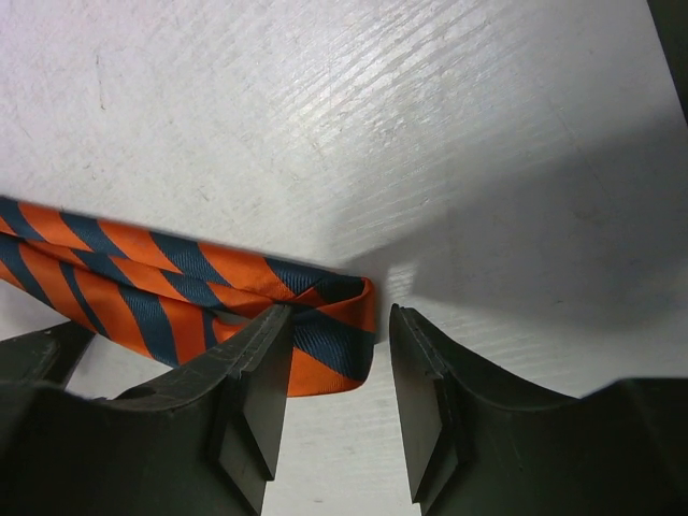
How far off is the surface at (x=227, y=180) from the surface at (x=211, y=252)?
[A] 0.034 m
[B] 0.021 m
[C] 0.008 m
[D] 0.013 m
A

How far away does the surface at (x=237, y=386) sit from the point where this was shot?
[A] 0.043 m
[B] 0.023 m
[C] 0.079 m
[D] 0.148 m
C

What's the camera depth reading for the surface at (x=211, y=252)?
[A] 0.185 m
[B] 0.020 m
[C] 0.088 m
[D] 0.042 m
A

What's the z-distance of the surface at (x=59, y=43) from the camera?
[A] 0.052 m
[B] 0.096 m
[C] 0.174 m
C

Please report the distance between the lens and the surface at (x=315, y=174).
[A] 0.038 m
[B] 0.077 m
[C] 0.154 m
C

Can you tell me which is farther away, the surface at (x=586, y=217) or the surface at (x=227, y=180)?
[A] the surface at (x=586, y=217)
[B] the surface at (x=227, y=180)
B

I'd like the distance from the camera to the surface at (x=398, y=498).
[A] 0.463 m
[B] 0.215 m
B

